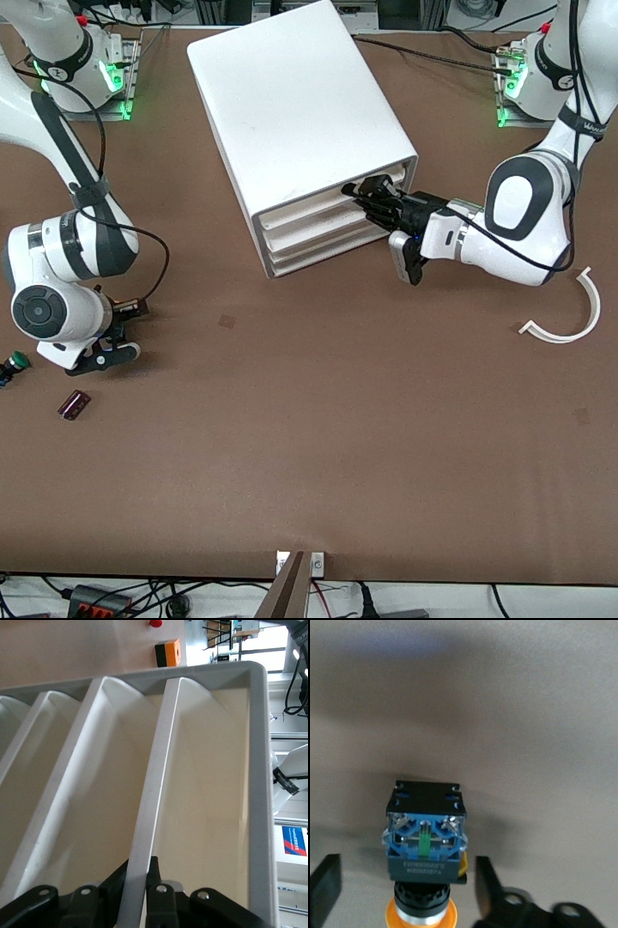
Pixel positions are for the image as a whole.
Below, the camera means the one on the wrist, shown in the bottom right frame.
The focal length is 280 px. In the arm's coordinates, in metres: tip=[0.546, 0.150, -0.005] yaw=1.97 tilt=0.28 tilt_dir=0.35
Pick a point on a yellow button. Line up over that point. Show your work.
Yellow button: at (425, 843)
Going straight down, the gripper lands at: (410, 866)
Gap right in the picture ≈ 0.010 m
Gap up in the picture ≈ 0.039 m
Picture right, in the arm's axes = (cos(yaw), sin(yaw)) = (cos(1.97), sin(1.97)) = (-0.389, 0.921)
Picture up, in the arm's axes = (-sin(yaw), cos(yaw)) = (-0.921, -0.389)
Move = gap right · picture right + gap up · picture up = 0.010 · (-0.389, 0.921) + 0.039 · (-0.921, -0.389) = (-0.040, -0.006) m
Goal = tip + move = (0.546, 0.150) + (-0.040, -0.006) = (0.506, 0.144) m
Distance to move = √((-0.040)² + (-0.006)²) = 0.040 m
Lined up before moving (within 0.02 m)? 0.040 ≥ 0.02, so no
